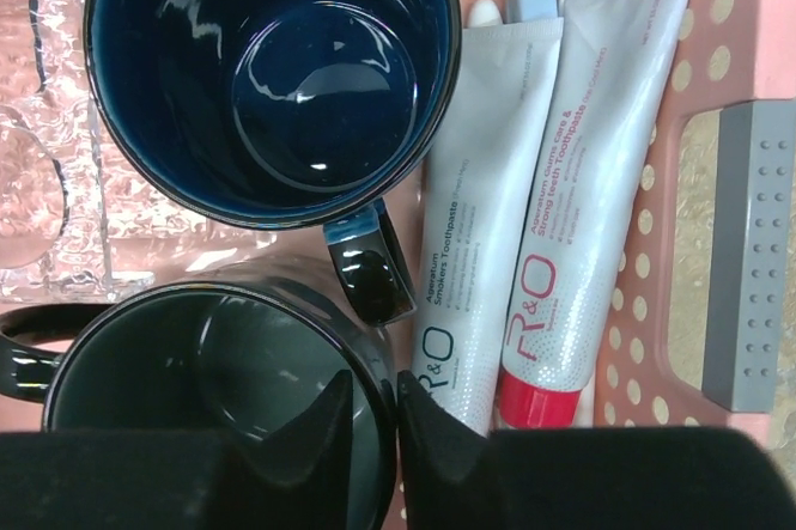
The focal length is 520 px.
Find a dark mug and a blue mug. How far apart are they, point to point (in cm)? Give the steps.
Dark mug: pixel (216, 353), depth ~ 18.1 cm
Blue mug: pixel (273, 60), depth ~ 19.6 cm
Gap across the image ~ 10.9 cm
Depth gap = 19.6 - 18.1 = 1.5 cm
Distance = sqrt(gap across the image**2 + depth gap**2) = sqrt(10.9**2 + 1.5**2) = 11.0 cm
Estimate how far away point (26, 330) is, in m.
0.14
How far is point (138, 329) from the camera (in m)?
0.15
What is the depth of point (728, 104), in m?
0.13
